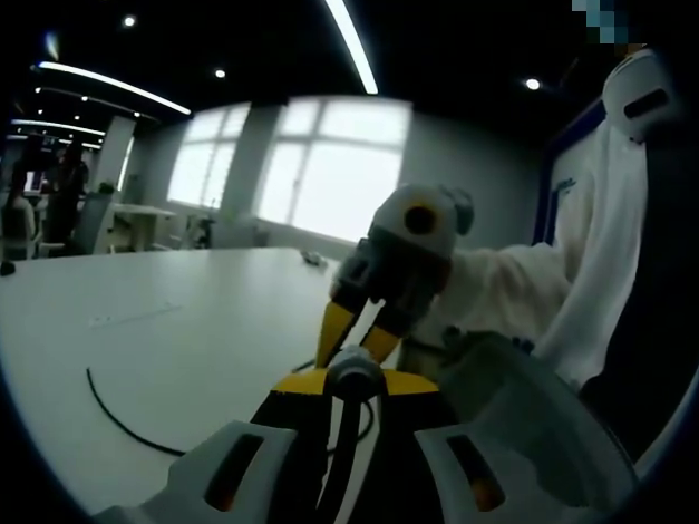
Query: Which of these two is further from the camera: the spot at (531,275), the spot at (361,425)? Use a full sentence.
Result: Given the spot at (531,275) and the spot at (361,425), the farther one from the lens is the spot at (361,425).
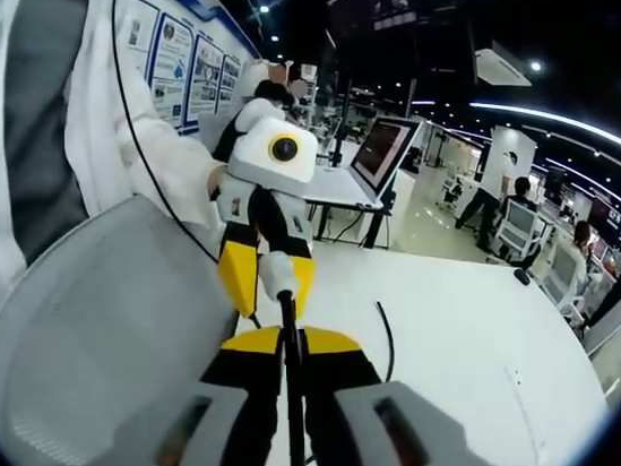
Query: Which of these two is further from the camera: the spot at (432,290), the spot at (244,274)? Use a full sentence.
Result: Given the spot at (432,290) and the spot at (244,274), the farther one from the lens is the spot at (432,290).
